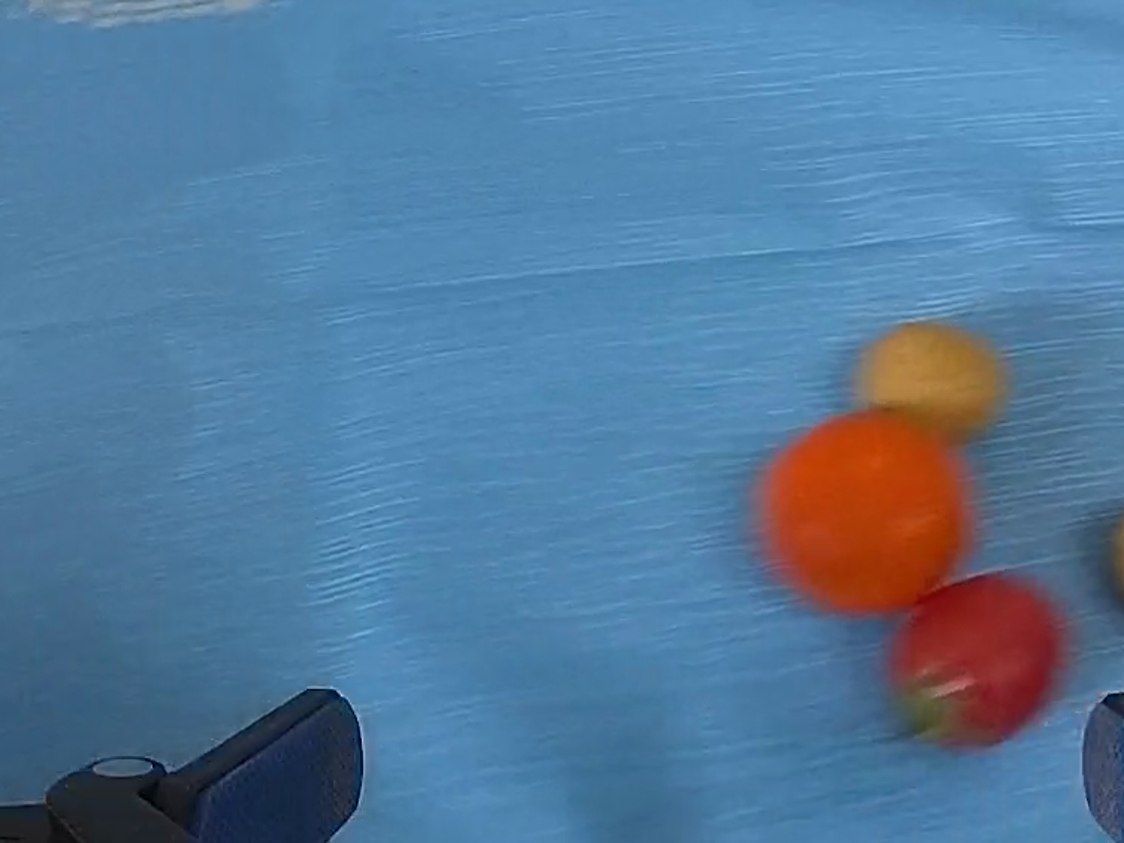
I'd like to know the width of the red tomato @ (981,652). [cm]
3.2

